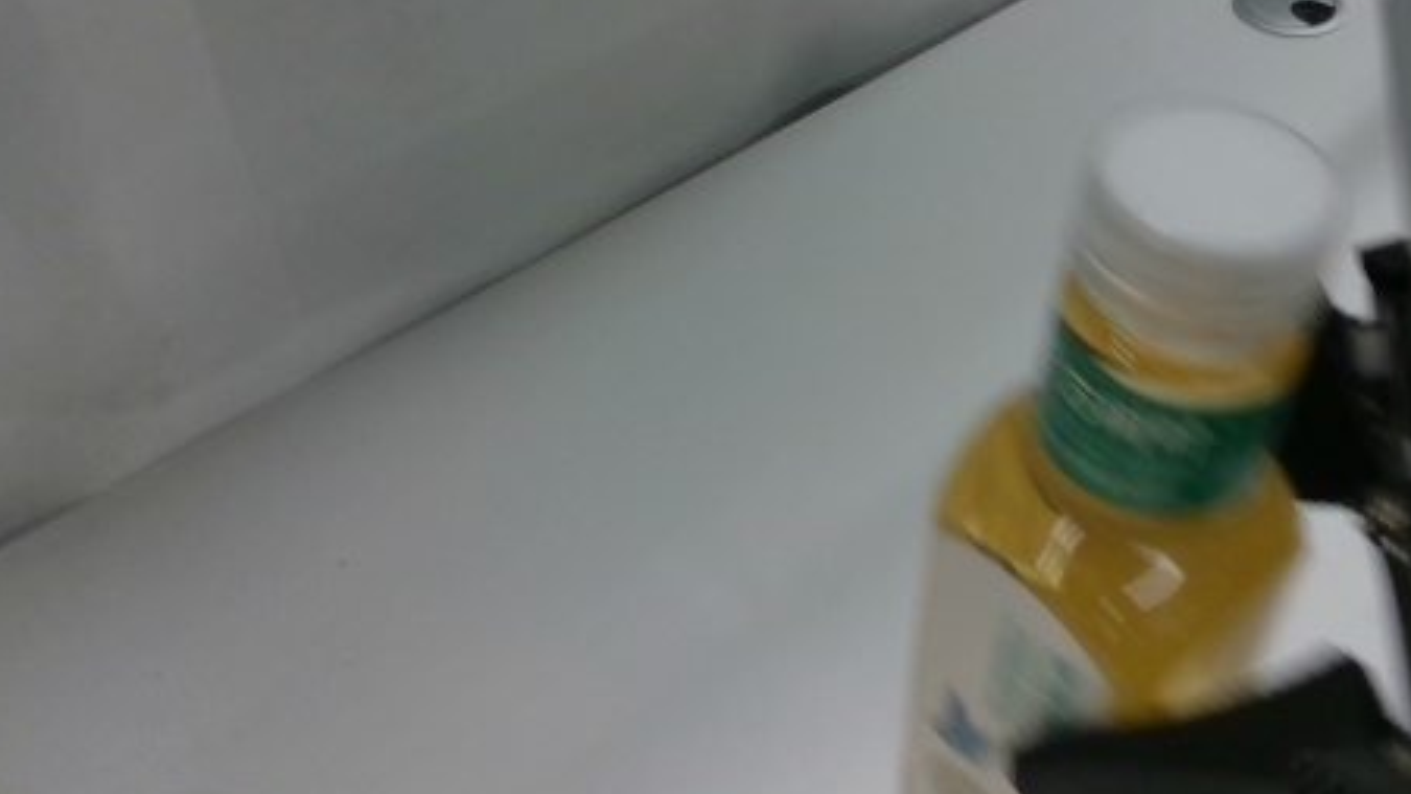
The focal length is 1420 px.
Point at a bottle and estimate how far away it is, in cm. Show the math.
Location: (1120, 506)
Edge pixels: (970, 444), (1280, 581)
Size in pixels = sqrt((1280 - 970)**2 + (581 - 444)**2) = 339 px
Actual size ~ 5.3 cm
Distance from the camera = focal length * actual size / size in pixels = 1420 * 5.3 / 339 = 22.2 cm
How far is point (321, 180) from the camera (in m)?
0.471
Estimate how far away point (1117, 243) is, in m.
0.185
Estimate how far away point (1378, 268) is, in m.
0.249
